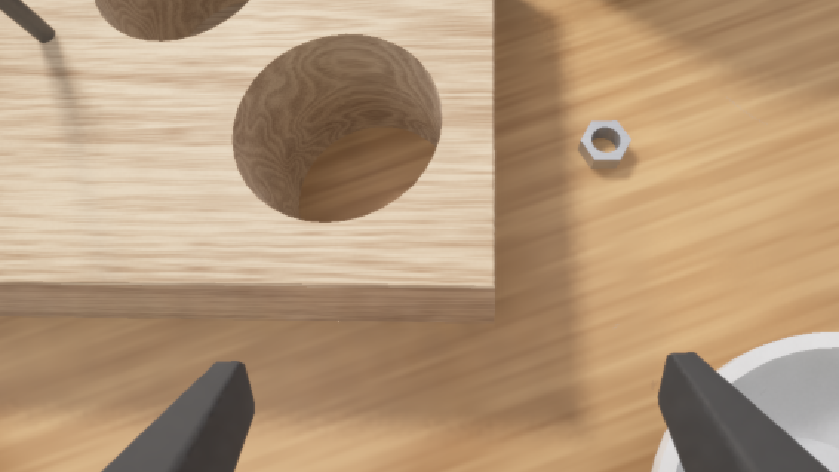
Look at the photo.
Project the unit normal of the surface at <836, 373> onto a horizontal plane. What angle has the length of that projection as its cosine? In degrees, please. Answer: 34°.
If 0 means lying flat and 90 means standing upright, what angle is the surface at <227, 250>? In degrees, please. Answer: 0°.
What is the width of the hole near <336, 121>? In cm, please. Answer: 5 cm.
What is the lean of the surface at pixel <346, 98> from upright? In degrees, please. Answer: 0°.
